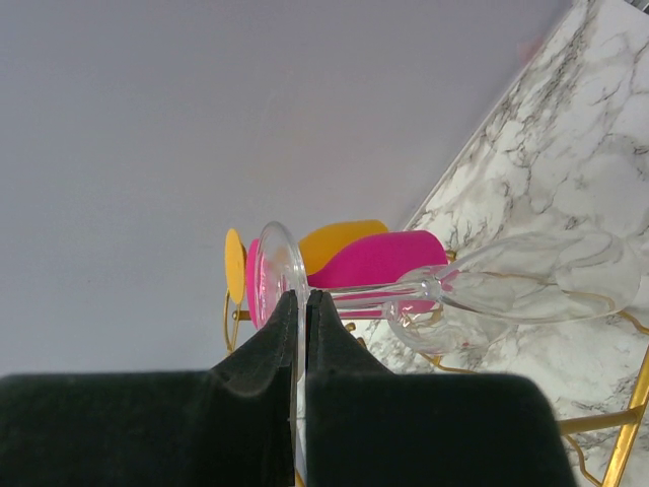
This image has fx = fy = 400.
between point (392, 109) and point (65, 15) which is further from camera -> point (392, 109)
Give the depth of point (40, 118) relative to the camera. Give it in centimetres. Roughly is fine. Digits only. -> 41
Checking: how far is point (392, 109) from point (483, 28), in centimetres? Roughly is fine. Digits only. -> 13
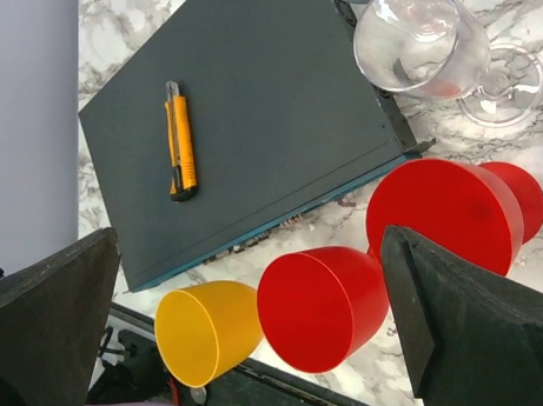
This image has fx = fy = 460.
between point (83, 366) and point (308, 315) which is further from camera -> point (308, 315)
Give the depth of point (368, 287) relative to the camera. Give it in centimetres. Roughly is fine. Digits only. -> 31
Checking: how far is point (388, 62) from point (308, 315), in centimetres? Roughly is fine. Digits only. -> 19
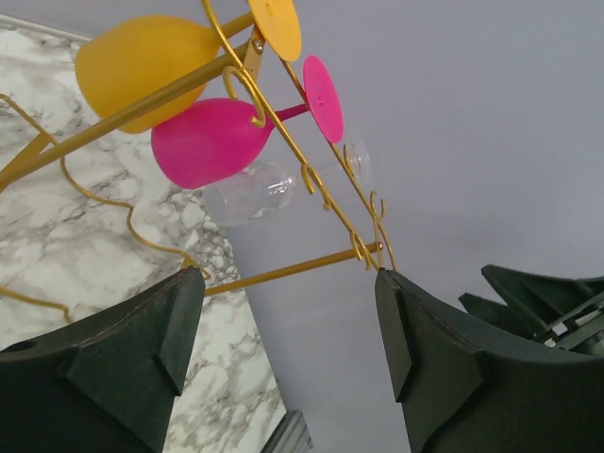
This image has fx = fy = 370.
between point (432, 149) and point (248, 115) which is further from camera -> point (432, 149)
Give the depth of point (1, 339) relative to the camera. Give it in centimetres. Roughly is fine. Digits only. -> 35
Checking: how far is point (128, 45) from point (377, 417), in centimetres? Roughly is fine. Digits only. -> 71
